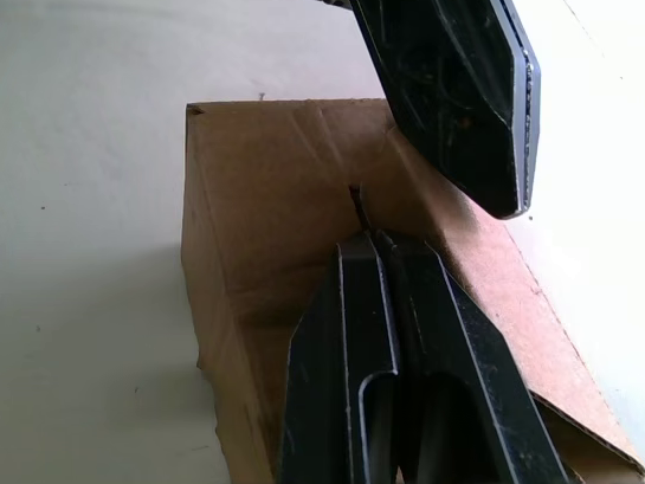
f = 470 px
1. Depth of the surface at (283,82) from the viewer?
19.4 centimetres
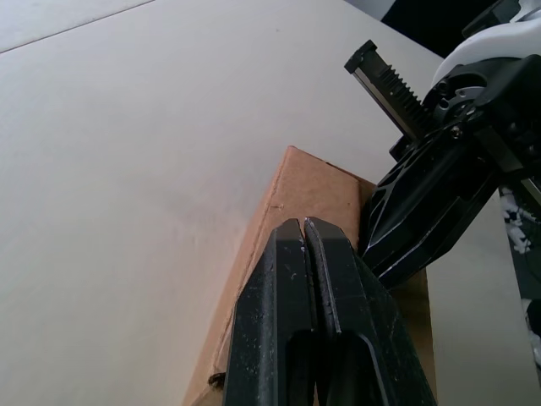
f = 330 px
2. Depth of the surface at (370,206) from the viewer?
12.2 centimetres
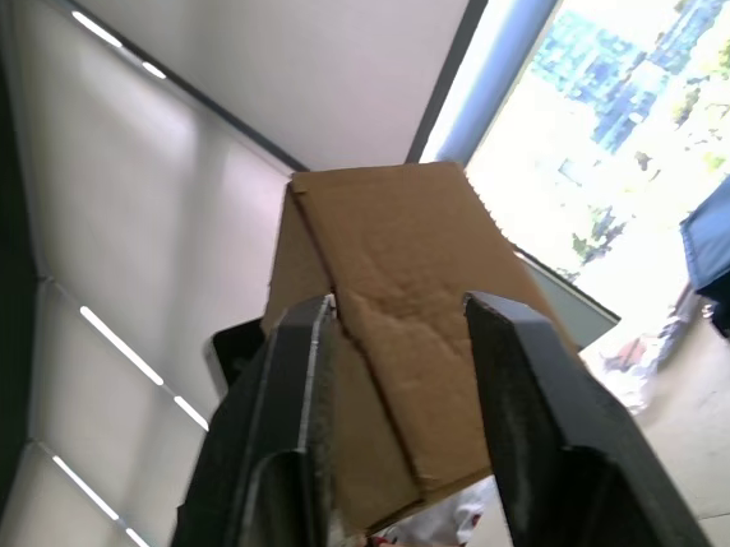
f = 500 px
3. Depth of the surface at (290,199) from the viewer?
12.8 centimetres
